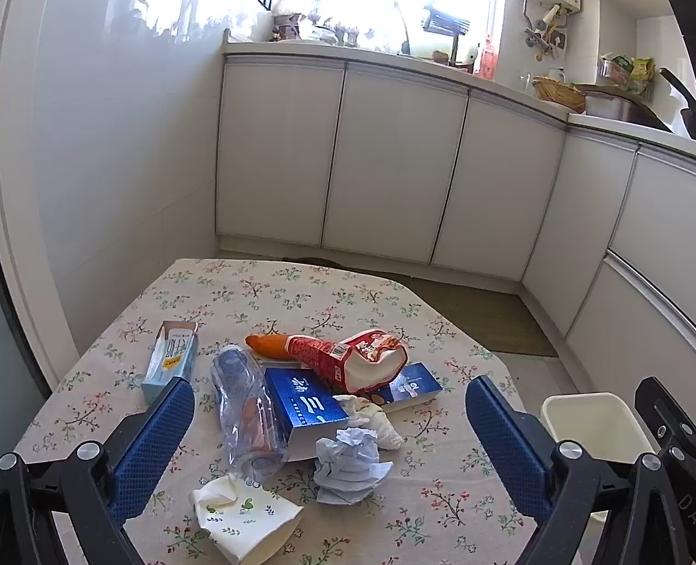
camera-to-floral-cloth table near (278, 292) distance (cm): 55
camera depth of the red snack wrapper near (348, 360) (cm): 34
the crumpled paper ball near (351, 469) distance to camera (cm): 26
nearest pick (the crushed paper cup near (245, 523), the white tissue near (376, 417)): crushed paper cup
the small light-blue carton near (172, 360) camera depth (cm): 35
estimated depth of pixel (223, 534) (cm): 18
